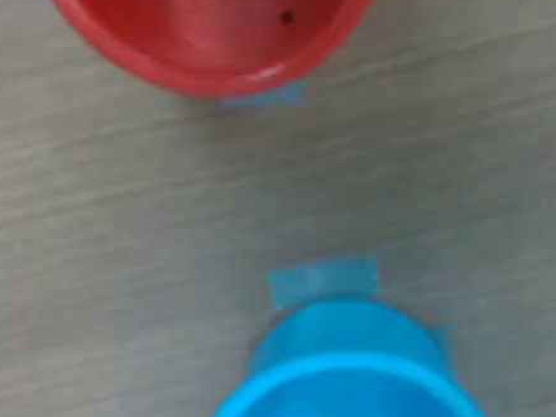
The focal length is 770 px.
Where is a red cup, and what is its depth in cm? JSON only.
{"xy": [204, 20], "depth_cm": 27.5}
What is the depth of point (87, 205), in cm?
29.8
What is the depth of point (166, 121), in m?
0.290
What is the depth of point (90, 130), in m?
0.290
